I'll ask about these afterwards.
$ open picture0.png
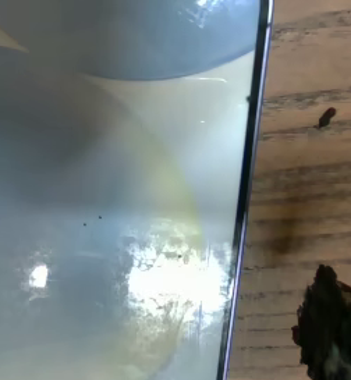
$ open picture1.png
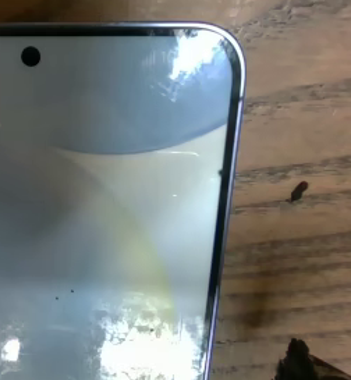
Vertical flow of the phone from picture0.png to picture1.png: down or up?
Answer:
down
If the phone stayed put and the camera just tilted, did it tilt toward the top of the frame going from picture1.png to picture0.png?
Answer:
no
